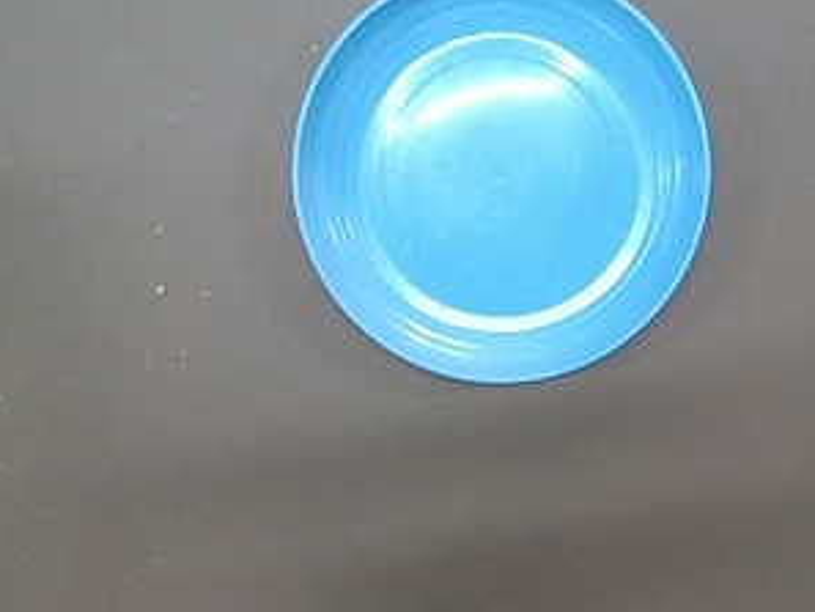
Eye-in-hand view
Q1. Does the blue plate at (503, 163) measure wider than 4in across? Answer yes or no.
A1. yes

